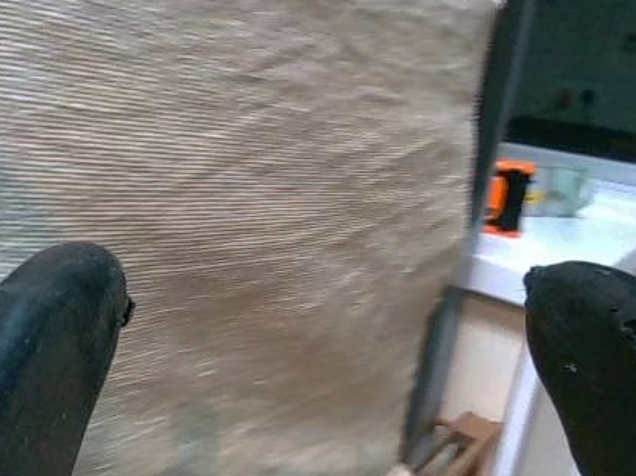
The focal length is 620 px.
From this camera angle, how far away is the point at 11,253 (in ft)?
0.557

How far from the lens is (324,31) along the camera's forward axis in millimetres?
240

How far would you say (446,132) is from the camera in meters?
0.360

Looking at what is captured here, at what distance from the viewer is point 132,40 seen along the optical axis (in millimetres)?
177

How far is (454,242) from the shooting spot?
1.333ft

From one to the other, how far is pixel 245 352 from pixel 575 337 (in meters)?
0.184

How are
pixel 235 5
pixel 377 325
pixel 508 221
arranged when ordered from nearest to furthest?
pixel 235 5, pixel 377 325, pixel 508 221

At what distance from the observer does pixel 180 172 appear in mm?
201

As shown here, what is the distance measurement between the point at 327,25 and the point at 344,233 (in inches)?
3.77

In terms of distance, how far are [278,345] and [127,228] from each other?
0.106 metres

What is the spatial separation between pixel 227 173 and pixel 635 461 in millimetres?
165

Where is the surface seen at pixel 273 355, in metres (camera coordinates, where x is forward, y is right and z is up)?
(0.274, -0.020, -0.052)

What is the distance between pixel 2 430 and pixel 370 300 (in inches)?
10.98

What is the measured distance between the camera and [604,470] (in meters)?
0.084

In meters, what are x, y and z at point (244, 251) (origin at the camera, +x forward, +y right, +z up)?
(0.236, -0.028, -0.005)

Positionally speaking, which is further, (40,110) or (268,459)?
(268,459)

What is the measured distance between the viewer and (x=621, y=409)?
79 millimetres

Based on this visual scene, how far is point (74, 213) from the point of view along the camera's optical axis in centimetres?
17.7

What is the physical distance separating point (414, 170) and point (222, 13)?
0.532 feet

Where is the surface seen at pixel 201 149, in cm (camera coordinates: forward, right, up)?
(20.6, -3.9, 3.0)

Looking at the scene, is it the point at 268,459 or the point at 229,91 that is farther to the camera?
the point at 268,459

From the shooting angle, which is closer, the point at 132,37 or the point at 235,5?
the point at 132,37

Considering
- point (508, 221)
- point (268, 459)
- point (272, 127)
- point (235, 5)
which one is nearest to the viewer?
point (235, 5)
